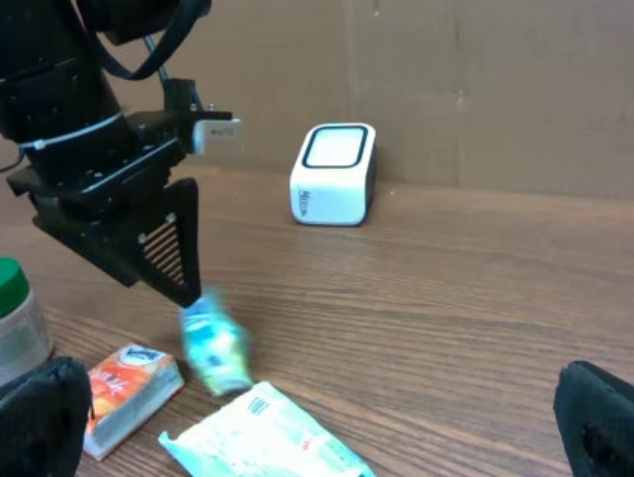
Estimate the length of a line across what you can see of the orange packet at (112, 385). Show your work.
Physical size ≈ 5.2 cm
Edge pixels: (95, 366), (143, 420)
Size in the image = √((143 - 95)² + (420 - 366)²) = 72 px
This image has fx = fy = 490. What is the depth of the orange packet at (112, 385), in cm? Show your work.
Distance from the camera = focal length · physical size / size in the image = 490 · 5.2 / 72 = 35.4 cm
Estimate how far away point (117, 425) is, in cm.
31.5
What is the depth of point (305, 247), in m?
0.53
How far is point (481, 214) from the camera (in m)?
0.56
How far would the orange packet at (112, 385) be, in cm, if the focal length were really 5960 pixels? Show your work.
Distance from the camera = focal length · physical size / size in the image = 5960 · 5.2 / 72 = 430.4 cm
